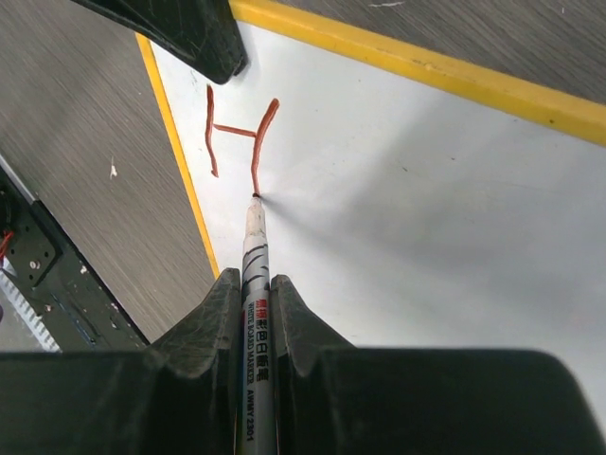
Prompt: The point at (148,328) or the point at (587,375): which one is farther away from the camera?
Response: the point at (148,328)

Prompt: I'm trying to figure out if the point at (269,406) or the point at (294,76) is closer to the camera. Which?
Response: the point at (269,406)

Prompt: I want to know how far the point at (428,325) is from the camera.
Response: roughly 0.191m

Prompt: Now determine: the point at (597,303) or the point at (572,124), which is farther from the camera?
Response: the point at (597,303)

